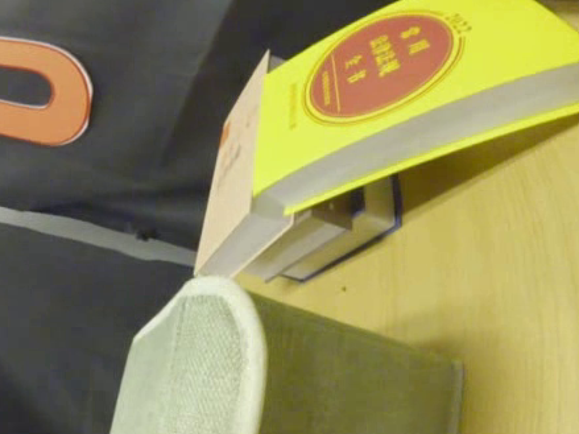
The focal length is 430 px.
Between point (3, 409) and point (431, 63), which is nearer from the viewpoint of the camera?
point (431, 63)

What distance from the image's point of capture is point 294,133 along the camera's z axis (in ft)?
1.087

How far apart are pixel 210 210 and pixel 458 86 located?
0.339m

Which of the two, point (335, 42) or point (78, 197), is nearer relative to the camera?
point (335, 42)

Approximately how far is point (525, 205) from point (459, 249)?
0.212 ft

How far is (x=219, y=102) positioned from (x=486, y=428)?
0.601 m

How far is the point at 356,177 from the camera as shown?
302 millimetres

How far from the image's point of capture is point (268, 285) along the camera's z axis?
21.76 inches

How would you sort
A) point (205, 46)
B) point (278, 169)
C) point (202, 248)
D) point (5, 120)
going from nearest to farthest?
1. point (278, 169)
2. point (202, 248)
3. point (205, 46)
4. point (5, 120)

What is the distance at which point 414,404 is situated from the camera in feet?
0.628

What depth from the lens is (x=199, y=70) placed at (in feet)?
1.938

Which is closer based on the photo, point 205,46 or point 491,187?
point 491,187

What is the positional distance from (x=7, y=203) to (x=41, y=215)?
4.02 inches

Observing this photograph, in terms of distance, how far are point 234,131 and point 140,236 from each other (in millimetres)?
607

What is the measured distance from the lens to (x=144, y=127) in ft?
2.304

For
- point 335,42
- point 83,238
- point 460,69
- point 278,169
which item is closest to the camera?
point 460,69

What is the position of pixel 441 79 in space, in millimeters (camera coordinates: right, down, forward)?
(101, -106, 247)

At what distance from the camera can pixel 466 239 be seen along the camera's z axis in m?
0.278

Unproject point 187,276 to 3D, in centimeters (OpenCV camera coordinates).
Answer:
(-25.0, 16.6, 101.9)

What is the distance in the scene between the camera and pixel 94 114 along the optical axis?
674 mm

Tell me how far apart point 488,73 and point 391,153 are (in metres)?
0.098

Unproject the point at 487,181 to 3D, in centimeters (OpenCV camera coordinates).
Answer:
(14.1, -3.7, 27.8)

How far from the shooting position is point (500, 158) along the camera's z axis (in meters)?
0.271
